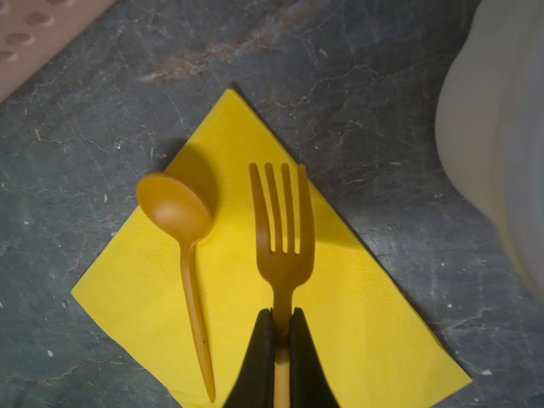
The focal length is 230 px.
### Between pixel <460, 375> and pixel <309, 382>, what's closest to the camera? Tell me briefly.
For pixel <460, 375> versus pixel <309, 382>, closer to the camera is pixel <309, 382>.

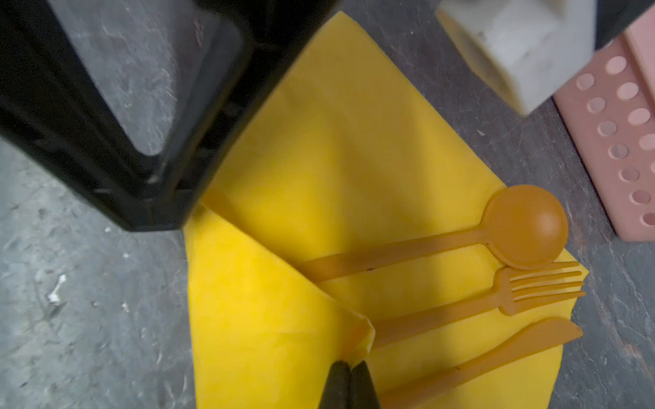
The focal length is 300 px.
### Between pixel <140, 241> and pixel <472, 315>, what's closest to the camera? Tell me briefly.
For pixel <140, 241> versus pixel <472, 315>, closer to the camera is pixel <140, 241>.

